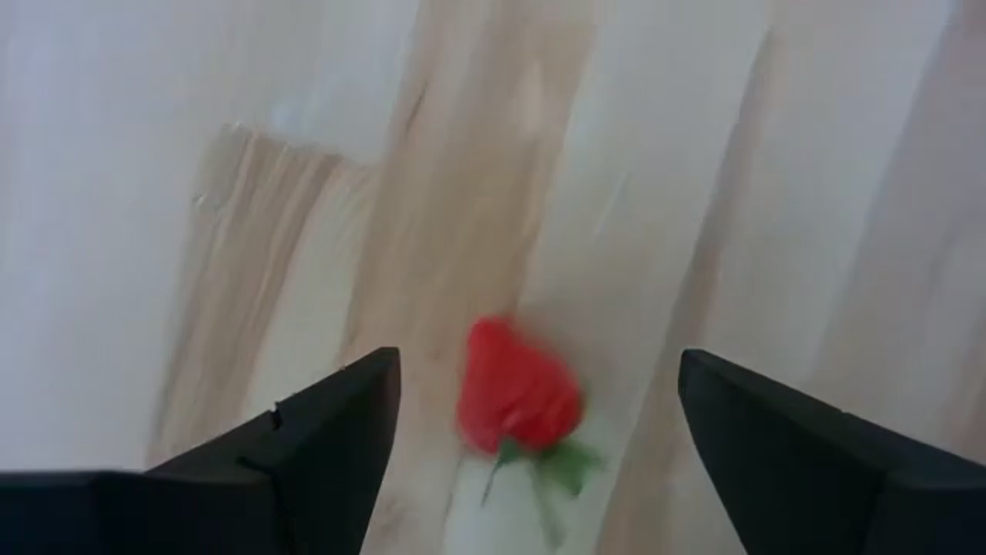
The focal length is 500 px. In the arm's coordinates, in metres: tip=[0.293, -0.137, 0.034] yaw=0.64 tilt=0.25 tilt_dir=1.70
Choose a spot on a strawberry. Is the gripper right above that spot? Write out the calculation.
Strawberry: at (518, 410)
Going straight down, the gripper lands at: (527, 347)
Gap right in the picture ≈ -0.003 m
Gap up in the picture ≈ -0.015 m
Picture right, in the arm's axes = (cos(yaw), sin(yaw)) = (cos(0.64), sin(0.64)) = (0.802, 0.597)
Picture up, in the arm's axes = (-sin(yaw), cos(yaw)) = (-0.597, 0.802)
Move = gap right * picture right + gap up * picture up = -0.003 * (0.802, 0.597) + (-0.015) * (-0.597, 0.802) = (0.007, -0.014) m
Goal = tip + move = (0.293, -0.137) + (0.007, -0.014) = (0.300, -0.151) m
Length of the move = sqrt(0.007^2 + (-0.014)^2) = 0.016 m
Lined up (within 0.02 m)? 0.016 < 0.02, so yes
